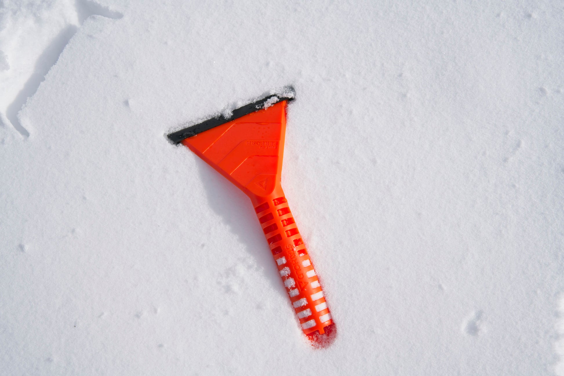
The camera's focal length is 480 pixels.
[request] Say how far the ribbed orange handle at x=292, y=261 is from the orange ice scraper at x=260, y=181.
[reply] 2.9 inches or so.
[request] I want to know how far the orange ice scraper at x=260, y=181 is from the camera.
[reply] Estimated at 16.5 inches.
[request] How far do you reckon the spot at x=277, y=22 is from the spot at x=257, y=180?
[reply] Roughly 6.0 inches in a straight line.
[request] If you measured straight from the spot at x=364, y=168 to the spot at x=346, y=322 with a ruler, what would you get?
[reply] 5.5 inches or so.
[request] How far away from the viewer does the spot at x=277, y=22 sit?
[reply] Its depth is about 17.8 inches.
